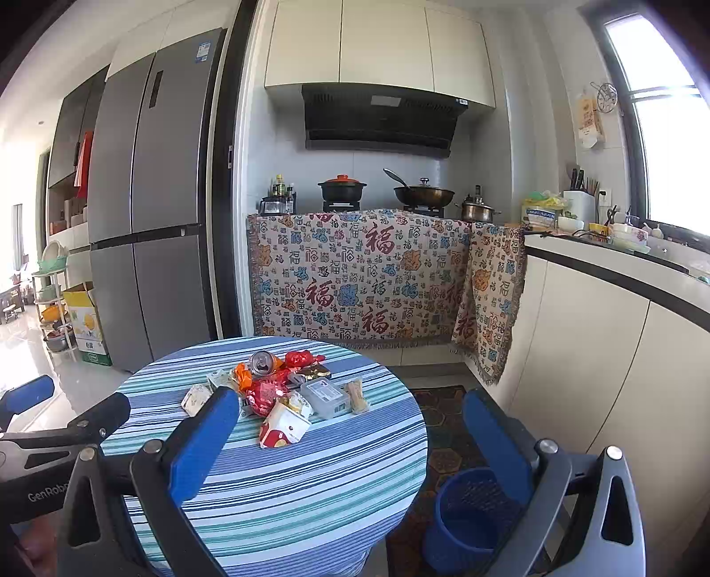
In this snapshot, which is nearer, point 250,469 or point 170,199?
point 250,469

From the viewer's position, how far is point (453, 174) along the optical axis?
5.064ft

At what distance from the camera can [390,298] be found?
1123 millimetres

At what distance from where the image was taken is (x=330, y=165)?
1.507 m

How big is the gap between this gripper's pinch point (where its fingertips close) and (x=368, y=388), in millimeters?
426

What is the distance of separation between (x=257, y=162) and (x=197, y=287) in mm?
658

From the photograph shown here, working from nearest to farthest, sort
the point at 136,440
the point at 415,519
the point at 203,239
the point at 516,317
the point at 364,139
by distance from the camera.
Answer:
1. the point at 136,440
2. the point at 415,519
3. the point at 516,317
4. the point at 203,239
5. the point at 364,139

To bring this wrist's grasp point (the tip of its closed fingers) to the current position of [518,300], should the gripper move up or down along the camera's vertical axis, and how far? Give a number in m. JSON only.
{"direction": "up", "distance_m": 0.058}

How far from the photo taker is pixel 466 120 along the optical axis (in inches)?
52.08

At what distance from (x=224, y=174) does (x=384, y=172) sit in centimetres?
99.7

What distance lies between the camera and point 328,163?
1500 millimetres

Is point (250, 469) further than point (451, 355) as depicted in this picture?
No

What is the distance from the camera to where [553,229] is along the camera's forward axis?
0.680m

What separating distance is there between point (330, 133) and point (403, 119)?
446 mm

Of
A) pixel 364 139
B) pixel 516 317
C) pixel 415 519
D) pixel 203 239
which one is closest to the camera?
pixel 415 519

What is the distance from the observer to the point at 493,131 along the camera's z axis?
112.8 cm

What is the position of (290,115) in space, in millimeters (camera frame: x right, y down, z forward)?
(-368, -1178, 1359)

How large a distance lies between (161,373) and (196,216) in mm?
718

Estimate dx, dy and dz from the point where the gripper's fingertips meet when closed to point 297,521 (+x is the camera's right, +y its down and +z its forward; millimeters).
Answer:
(-66, 223, 121)

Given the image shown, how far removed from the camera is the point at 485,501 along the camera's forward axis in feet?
1.634

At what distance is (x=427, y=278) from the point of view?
3.619 ft

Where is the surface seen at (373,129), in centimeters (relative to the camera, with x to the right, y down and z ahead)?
(13.6, -104.9, 137.7)

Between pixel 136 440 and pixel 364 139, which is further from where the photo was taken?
pixel 364 139

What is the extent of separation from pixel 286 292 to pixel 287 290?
0.013 m

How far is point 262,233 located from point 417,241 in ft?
2.024

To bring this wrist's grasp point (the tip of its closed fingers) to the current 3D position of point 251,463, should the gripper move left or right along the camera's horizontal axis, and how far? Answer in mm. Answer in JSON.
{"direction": "left", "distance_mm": 145}

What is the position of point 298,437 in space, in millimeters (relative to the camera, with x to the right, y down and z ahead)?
(-81, 203, 383)
